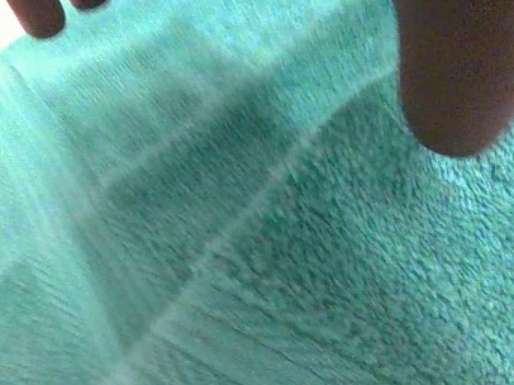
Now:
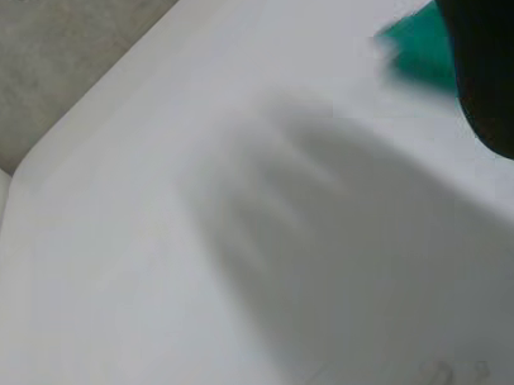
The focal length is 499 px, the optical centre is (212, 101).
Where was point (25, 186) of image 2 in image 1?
out of view
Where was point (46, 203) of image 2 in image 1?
out of view
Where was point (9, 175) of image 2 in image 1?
out of view
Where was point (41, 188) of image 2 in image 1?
out of view
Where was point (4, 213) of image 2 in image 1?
out of view
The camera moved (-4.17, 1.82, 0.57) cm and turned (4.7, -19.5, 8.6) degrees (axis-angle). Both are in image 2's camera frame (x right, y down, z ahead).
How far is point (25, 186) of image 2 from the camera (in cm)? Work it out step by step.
In image 1: out of view, so can't triangulate
Estimated depth ≈ 56.6 cm
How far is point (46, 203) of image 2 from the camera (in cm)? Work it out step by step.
In image 1: out of view, so can't triangulate
Estimated depth ≈ 48.7 cm
